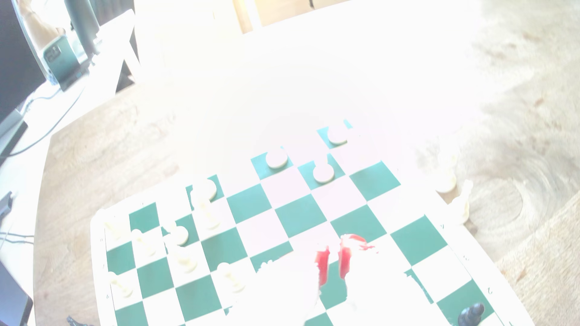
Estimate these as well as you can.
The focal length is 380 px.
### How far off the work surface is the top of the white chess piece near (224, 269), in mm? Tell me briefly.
Its top is 29 millimeters up.

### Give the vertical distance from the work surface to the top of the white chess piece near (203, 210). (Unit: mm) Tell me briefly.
Its top is 24 millimeters up.

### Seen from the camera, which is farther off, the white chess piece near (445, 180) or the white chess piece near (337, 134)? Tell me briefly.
The white chess piece near (337, 134) is further.

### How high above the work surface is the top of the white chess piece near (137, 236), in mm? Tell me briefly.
Its top is 27 millimeters up.

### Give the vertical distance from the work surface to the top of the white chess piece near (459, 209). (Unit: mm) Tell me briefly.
Its top is 23 millimeters up.

